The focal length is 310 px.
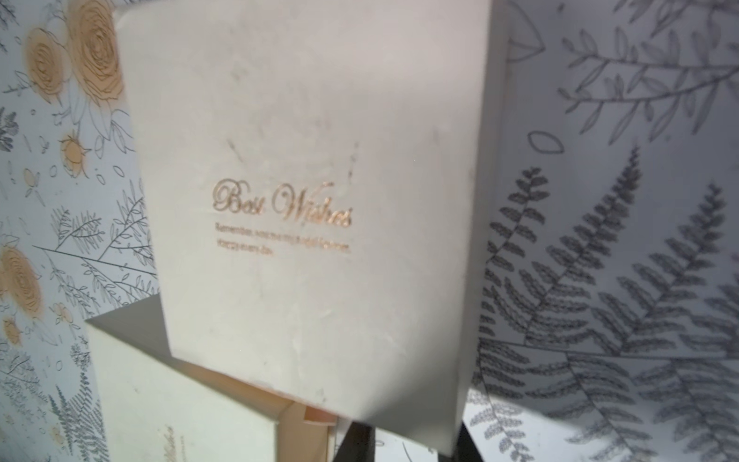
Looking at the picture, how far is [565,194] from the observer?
0.079 meters

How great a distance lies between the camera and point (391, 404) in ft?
0.241

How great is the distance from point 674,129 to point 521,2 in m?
0.046

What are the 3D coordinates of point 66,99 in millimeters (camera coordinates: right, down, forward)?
(-144, -58, 170)

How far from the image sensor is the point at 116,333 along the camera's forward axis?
0.408 feet

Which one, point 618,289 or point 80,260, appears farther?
point 80,260

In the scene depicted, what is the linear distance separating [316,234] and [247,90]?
0.113ft

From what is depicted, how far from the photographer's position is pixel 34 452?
29.5 centimetres

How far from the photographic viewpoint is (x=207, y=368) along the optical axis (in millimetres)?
109

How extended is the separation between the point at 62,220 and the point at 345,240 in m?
0.206

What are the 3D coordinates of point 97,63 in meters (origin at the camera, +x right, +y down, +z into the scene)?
(-0.118, -0.068, 0.154)

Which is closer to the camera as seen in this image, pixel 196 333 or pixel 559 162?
pixel 559 162

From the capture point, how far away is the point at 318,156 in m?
0.072

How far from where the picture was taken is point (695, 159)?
2.58 inches

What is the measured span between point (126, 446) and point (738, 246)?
216 millimetres

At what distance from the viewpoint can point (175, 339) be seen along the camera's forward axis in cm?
10.4

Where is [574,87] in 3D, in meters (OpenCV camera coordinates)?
(0.051, -0.033, 0.074)

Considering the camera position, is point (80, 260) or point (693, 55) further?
point (80, 260)

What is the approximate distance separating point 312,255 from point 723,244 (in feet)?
0.319

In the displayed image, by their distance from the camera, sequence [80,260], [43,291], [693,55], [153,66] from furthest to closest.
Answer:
[43,291]
[80,260]
[153,66]
[693,55]

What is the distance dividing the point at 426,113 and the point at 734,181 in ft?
0.236

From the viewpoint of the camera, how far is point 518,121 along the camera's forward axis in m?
0.081

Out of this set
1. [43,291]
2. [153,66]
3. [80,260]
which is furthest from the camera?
[43,291]
